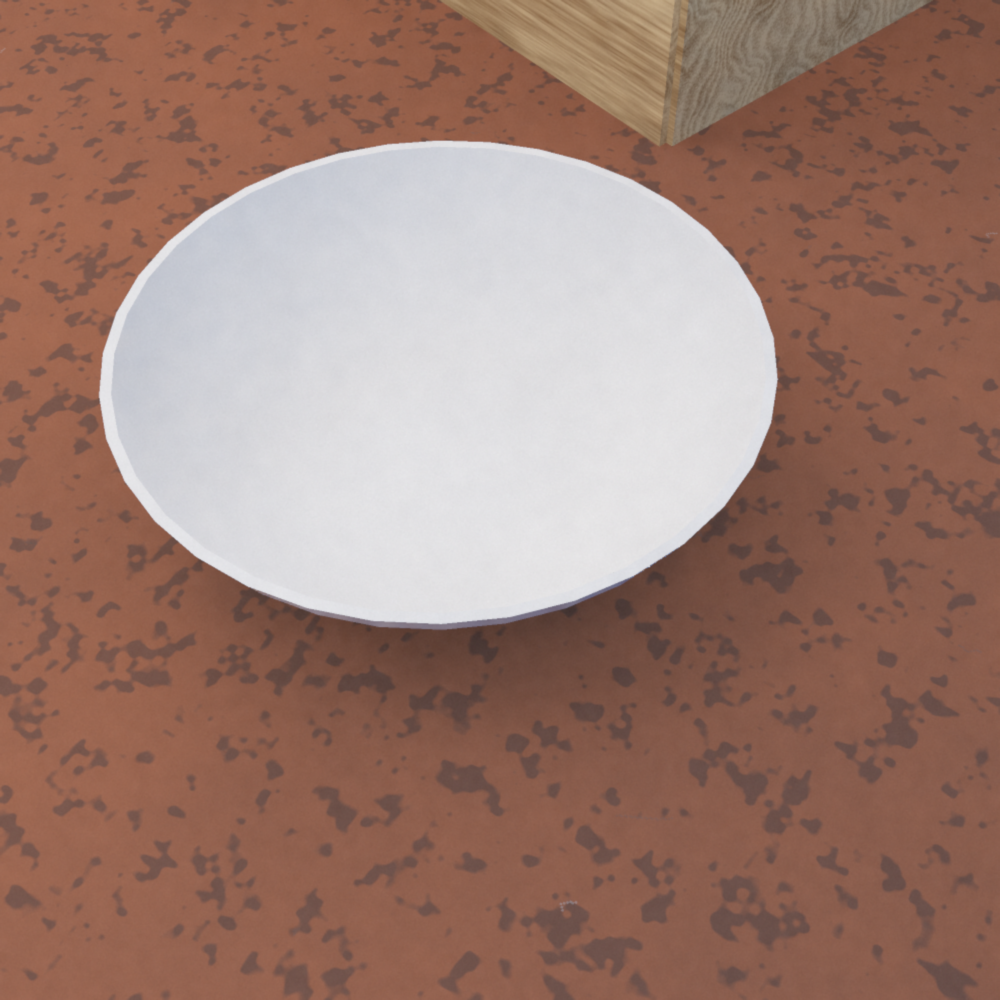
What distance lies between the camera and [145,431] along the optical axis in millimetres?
373

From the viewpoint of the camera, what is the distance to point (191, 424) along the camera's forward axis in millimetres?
391

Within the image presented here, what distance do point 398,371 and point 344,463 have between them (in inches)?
1.55

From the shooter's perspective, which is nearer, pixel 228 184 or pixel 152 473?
pixel 152 473

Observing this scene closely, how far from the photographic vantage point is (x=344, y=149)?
1.643 feet

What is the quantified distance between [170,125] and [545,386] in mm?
192

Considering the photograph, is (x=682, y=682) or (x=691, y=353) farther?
(x=691, y=353)

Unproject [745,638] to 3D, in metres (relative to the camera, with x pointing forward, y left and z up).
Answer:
(0.368, -0.065, -0.037)

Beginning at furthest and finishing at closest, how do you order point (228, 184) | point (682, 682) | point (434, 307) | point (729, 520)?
point (228, 184) → point (434, 307) → point (729, 520) → point (682, 682)

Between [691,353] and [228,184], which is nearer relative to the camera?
[691,353]

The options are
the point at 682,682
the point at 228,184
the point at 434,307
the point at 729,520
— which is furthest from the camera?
the point at 228,184

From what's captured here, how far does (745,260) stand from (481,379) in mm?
105

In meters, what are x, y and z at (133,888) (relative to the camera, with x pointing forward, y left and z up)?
(0.324, 0.085, -0.090)

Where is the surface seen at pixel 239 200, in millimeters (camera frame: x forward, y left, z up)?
(417, 78, 90)

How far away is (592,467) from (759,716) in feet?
0.291

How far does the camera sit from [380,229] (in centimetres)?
43.8

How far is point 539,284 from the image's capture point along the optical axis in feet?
1.430

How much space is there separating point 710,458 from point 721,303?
0.052m

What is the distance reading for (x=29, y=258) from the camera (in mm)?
464

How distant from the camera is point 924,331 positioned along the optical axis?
17.35 inches

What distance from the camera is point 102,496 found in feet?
1.308

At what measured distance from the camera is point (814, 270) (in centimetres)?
45.9

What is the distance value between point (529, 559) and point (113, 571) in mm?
114
